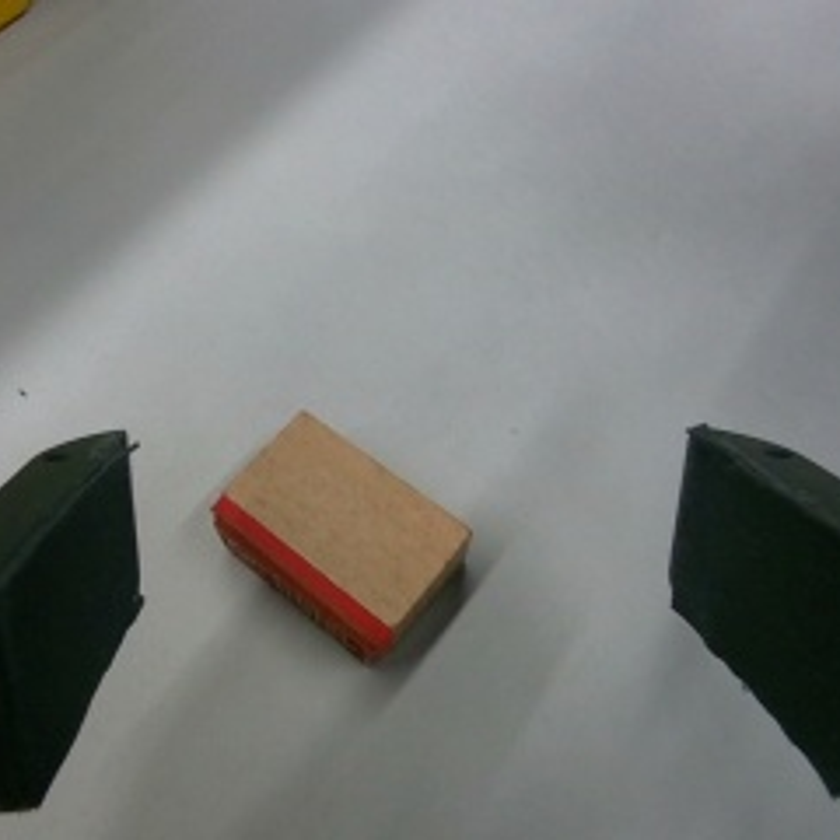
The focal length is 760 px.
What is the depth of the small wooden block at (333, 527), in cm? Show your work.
Actual size ≈ 3.7 cm
Endpoints: (251, 460), (427, 604)
Size in pixels = √((427 − 251)² + (604 − 460)²) = 227 px
Distance from the camera = focal length × actual size ÷ size in pixels = 760 × 3.7 ÷ 227 = 12.4 cm
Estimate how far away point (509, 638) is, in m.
0.126
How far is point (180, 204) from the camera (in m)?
0.175
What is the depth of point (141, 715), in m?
0.122
